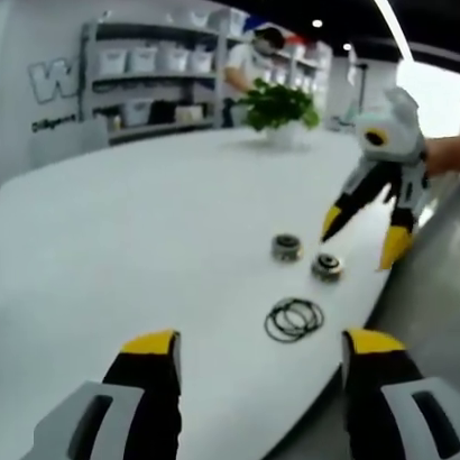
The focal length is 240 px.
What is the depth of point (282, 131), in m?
0.950
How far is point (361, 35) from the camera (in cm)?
341.0
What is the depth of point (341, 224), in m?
0.292
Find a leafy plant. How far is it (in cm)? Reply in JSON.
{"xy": [276, 106], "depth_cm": 87.7}
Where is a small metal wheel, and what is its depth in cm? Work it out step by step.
Pixel: (286, 249)
Opposite edges: (272, 247), (302, 247)
Span in the image = 302 - 272 = 30 px
Real span ≈ 4.1 cm
Depth = focal length * real span / span in the image = 240 * 4.1 / 30 = 32.8 cm
